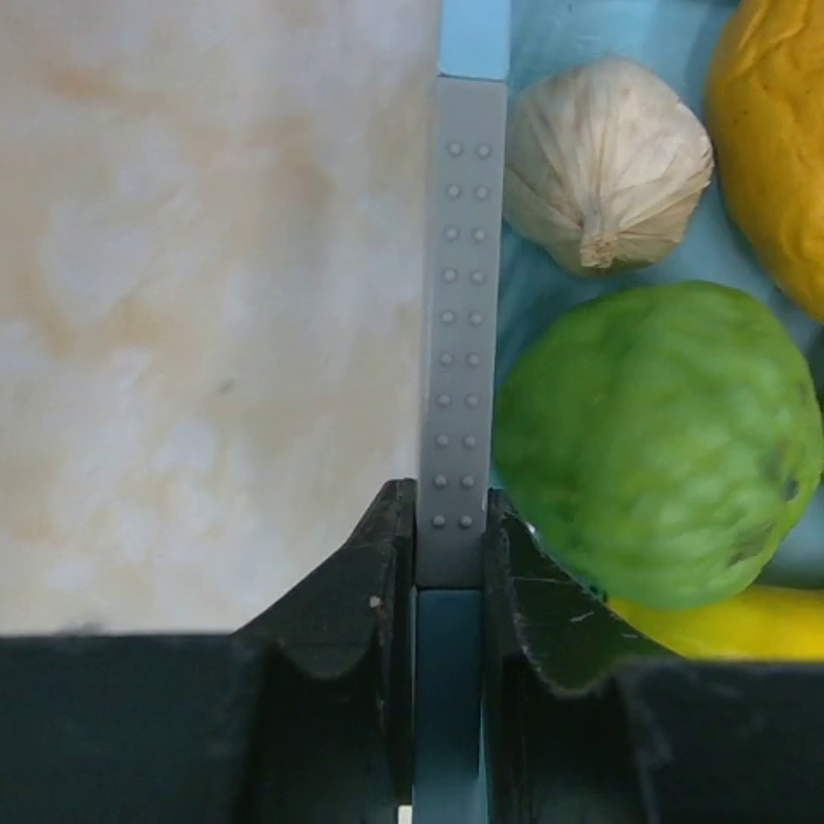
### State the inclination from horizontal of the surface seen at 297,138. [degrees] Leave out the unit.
0

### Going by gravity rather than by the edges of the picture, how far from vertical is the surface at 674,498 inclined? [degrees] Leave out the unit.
77

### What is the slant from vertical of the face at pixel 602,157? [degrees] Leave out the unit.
81

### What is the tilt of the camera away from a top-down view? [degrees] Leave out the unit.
9

